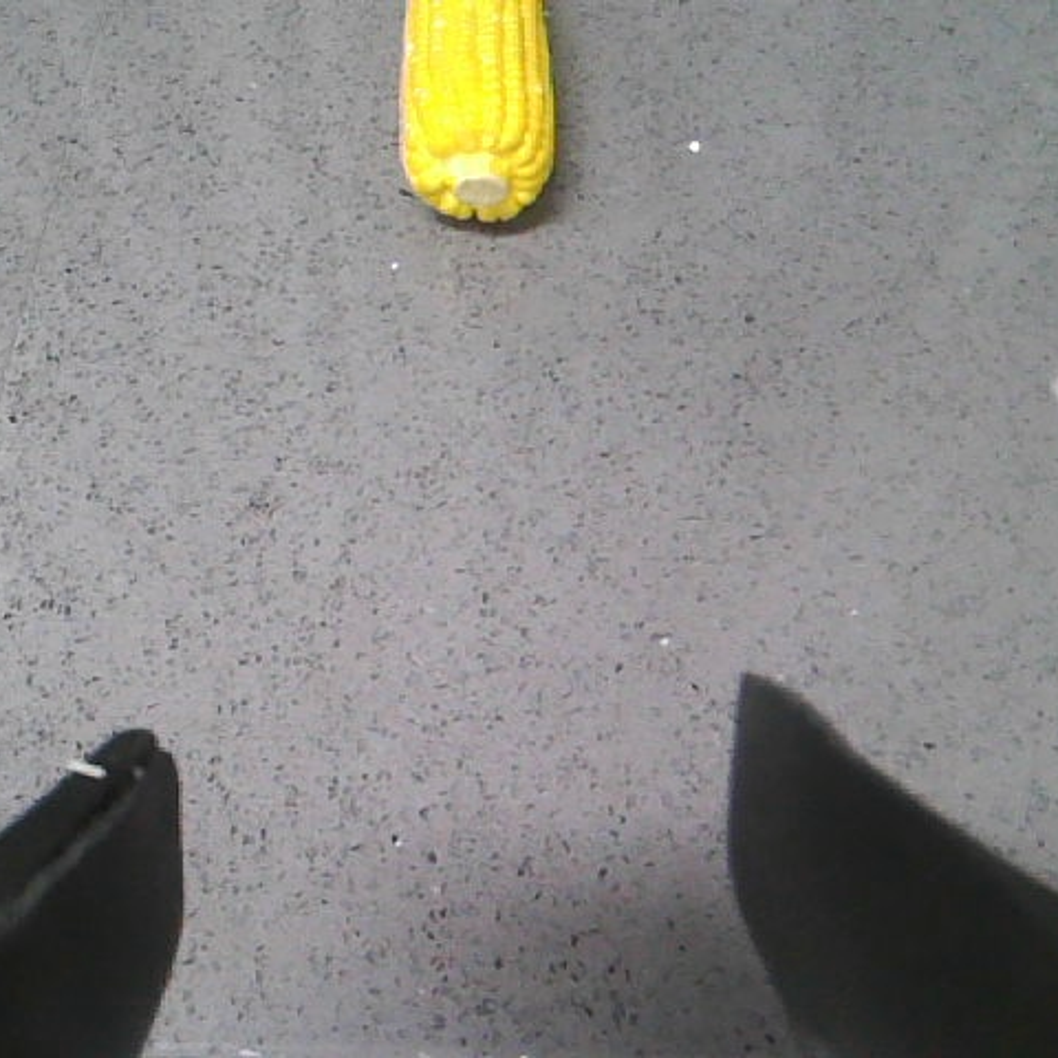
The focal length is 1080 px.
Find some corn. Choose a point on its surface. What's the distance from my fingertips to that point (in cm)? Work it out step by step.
Where the fingertips would meet: at (468, 801), depth: about 11.7 cm
Corn: at (474, 93), depth: about 34.8 cm
Ahead = object depth - fingertip depth = 34.8 - 11.7 = 23.1 cm
Right of the fingertips: about 0.8 cm
Down from the fingertips: about -16.3 cm
Straight-line distance = sqrt(ahead^2 + right^2 + down^2) = sqrt(23.1^2 + 0.8^2 + (-16.3)^2) = 28.3 cm
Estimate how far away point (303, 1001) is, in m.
0.252
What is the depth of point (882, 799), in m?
0.092
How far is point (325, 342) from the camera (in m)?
0.349
